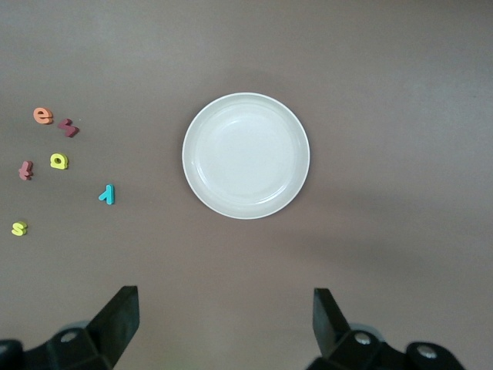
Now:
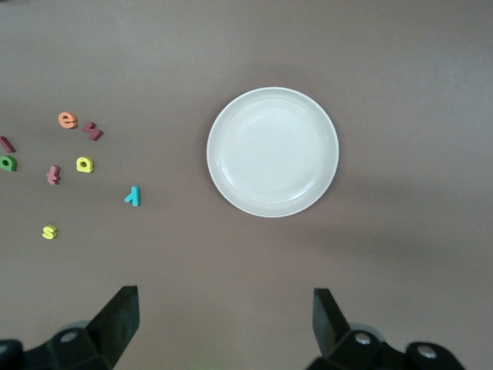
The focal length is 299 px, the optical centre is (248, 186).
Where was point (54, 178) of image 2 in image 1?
[26, 173]
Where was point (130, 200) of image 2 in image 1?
[104, 198]
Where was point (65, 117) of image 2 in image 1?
[41, 113]
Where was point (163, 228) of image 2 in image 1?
[137, 227]
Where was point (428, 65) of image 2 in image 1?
[395, 79]
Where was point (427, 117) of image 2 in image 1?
[393, 128]
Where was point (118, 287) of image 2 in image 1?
[89, 286]
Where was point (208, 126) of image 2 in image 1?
[184, 128]
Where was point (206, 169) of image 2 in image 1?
[181, 169]
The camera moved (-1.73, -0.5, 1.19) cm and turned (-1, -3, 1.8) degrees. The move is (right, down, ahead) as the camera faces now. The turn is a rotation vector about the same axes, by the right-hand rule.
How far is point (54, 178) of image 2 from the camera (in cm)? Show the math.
Same point in image 1: (26, 173)
Lens distortion: small
Without the rotation = (26, 173) rotated by (1, 3, -1.8) degrees = (49, 175)
Parallax in x = 49 - 54 = -5 px, too small to triangulate
Depth ≈ 50.9 cm
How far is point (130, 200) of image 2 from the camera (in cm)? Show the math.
Same point in image 1: (104, 198)
Lens distortion: small
Without the rotation = (104, 198) rotated by (1, 3, -1.8) degrees = (123, 197)
Parallax in x = 123 - 130 = -7 px, too small to triangulate
Depth ≈ 51.2 cm
